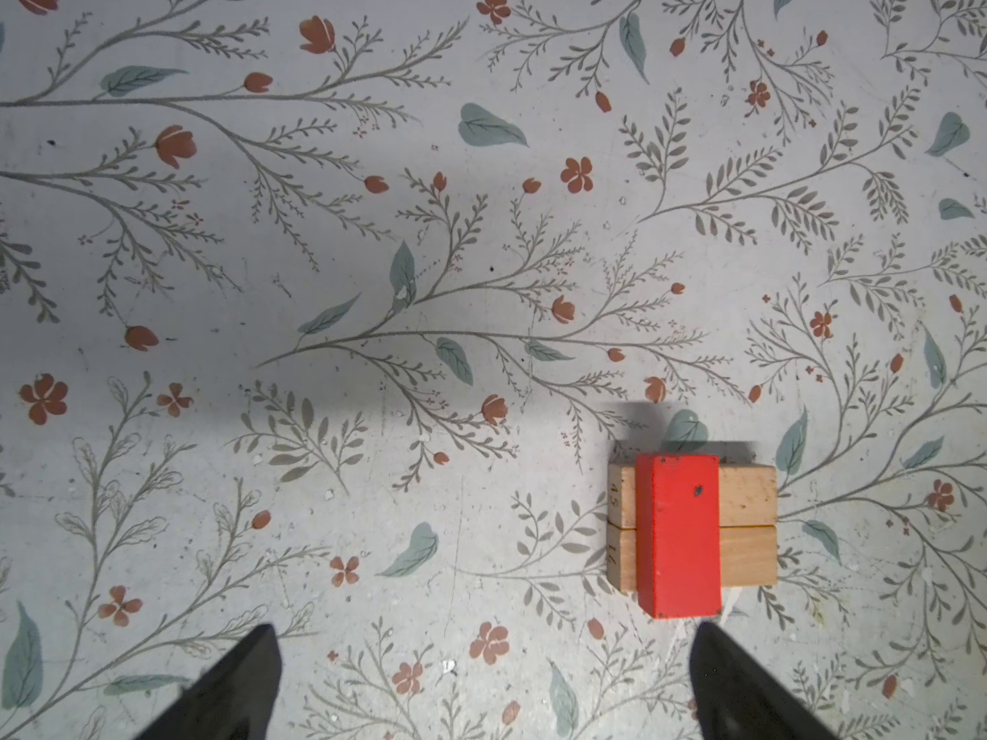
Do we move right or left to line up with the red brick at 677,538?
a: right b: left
a
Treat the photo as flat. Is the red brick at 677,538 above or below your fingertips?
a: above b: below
a
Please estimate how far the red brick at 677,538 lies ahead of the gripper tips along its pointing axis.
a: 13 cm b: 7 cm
b
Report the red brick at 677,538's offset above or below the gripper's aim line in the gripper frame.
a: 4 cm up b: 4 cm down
b
